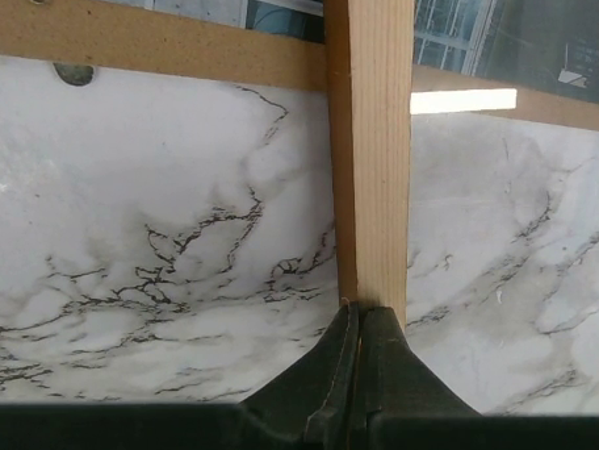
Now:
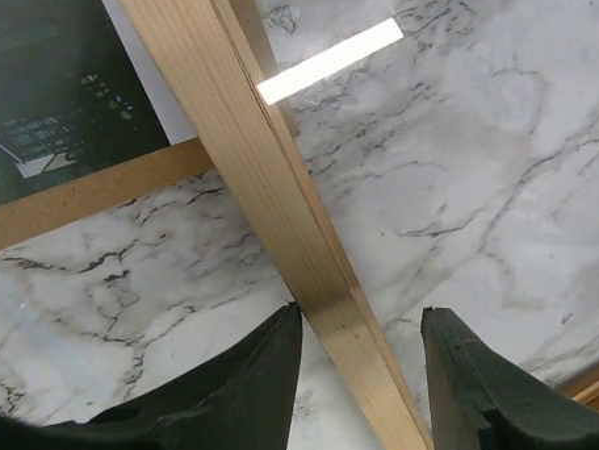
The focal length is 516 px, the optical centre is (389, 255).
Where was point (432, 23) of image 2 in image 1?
out of view
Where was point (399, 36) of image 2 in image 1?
out of view
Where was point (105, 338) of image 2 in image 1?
out of view
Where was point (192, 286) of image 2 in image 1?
out of view
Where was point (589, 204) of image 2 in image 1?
out of view
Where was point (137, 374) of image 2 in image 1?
out of view
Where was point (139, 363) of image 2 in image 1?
out of view
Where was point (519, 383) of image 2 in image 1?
on the gripper
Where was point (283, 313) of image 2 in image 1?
on the gripper
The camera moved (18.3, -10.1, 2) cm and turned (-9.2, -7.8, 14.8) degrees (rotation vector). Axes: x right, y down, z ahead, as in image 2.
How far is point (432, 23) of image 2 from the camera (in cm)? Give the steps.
In image 1: out of view, so can't triangulate
Estimated depth ≈ 14.2 cm
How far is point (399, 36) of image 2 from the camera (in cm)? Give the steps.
In image 1: out of view, so can't triangulate
Estimated depth ≈ 14.0 cm
